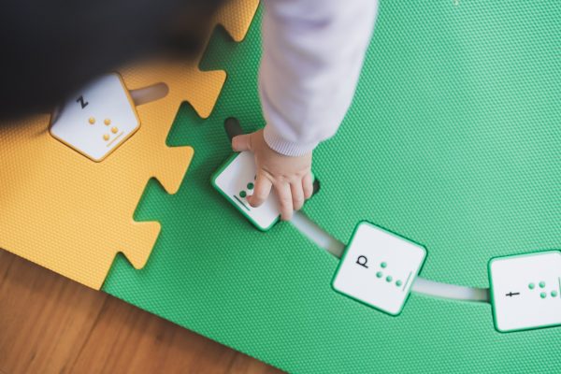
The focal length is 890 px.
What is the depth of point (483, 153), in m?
1.076
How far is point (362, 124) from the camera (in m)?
1.075
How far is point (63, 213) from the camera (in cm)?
108.1
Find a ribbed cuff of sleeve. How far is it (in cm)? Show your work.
Pixel: (286, 144)
Edge pixels: (263, 134), (309, 151)
Span in pixels = sqrt((309 - 263)**2 + (151 - 134)**2) = 49 px
Actual span ~ 5.2 cm
Distance = focal length * actual span / span in pixels = 890 * 5.2 / 49 = 94.4 cm
